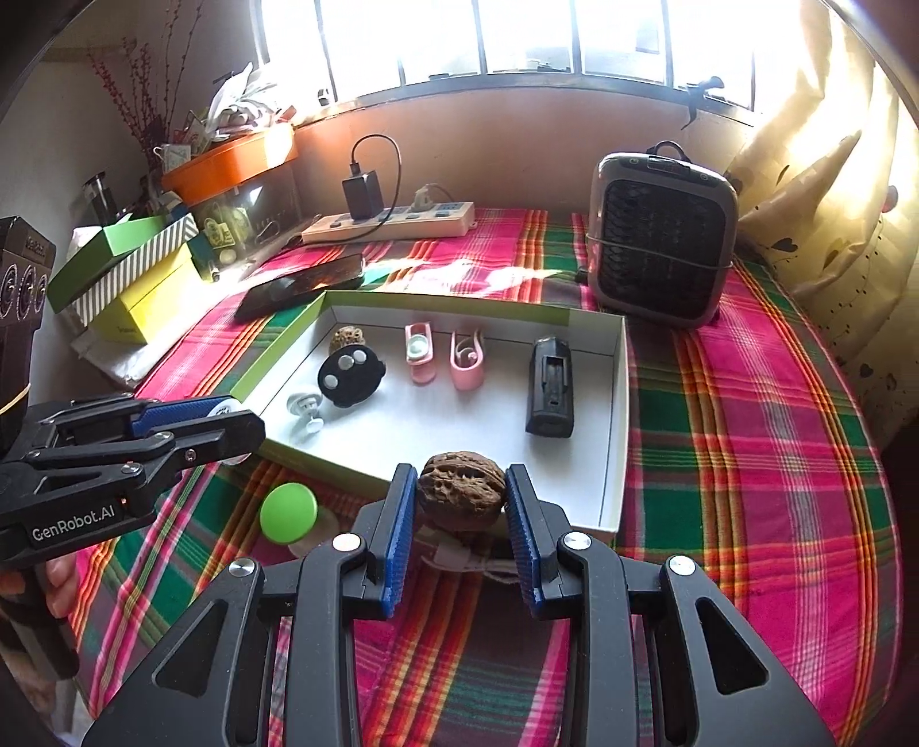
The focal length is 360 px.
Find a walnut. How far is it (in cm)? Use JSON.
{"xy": [460, 486], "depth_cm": 10.5}
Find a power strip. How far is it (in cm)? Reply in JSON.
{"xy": [448, 219], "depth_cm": 40.6}
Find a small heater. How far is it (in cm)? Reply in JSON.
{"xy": [661, 229], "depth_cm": 20.3}
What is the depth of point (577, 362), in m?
0.235
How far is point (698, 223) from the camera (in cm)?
18.4
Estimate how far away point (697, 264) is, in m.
0.200
